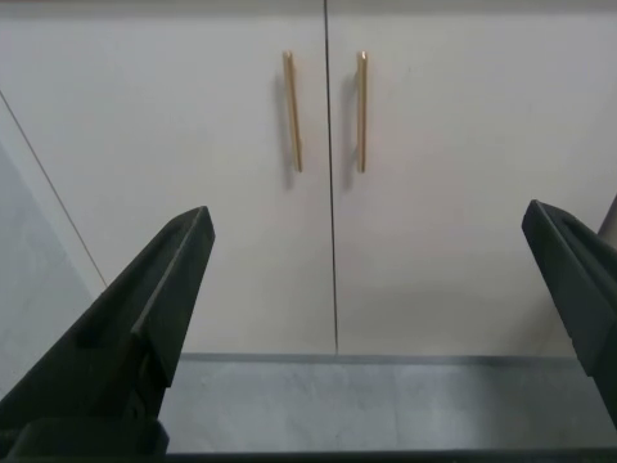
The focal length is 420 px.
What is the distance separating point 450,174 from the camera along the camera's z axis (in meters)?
0.507

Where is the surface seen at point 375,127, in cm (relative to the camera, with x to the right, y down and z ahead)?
(7.8, -11.9, 47.3)

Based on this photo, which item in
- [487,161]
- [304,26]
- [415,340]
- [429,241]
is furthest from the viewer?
[415,340]

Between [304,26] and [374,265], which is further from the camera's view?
[374,265]

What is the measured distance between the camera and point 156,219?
1.912 feet

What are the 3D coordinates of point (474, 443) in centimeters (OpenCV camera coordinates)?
(30.9, 39.4, 73.6)

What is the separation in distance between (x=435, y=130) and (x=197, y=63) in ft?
0.887

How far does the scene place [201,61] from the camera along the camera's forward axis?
439 mm

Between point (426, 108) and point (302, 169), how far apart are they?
0.163 meters

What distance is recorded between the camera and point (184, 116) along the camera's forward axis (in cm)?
48.2

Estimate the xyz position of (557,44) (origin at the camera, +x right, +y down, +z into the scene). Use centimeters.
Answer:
(25.2, -19.0, 39.8)

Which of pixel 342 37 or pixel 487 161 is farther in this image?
pixel 487 161

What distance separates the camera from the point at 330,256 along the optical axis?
609 mm

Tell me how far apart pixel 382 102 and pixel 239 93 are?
157mm

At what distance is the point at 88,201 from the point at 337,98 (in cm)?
36.3

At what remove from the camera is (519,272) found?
60.9cm

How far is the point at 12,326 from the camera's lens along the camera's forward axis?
0.563m

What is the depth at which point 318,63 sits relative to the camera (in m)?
0.430

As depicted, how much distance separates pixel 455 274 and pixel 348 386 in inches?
14.09

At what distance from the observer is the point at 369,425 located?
30.51 inches

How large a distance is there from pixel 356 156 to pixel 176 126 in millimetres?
213

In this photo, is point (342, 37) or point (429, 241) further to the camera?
point (429, 241)

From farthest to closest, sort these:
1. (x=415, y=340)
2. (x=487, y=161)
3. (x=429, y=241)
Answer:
(x=415, y=340)
(x=429, y=241)
(x=487, y=161)
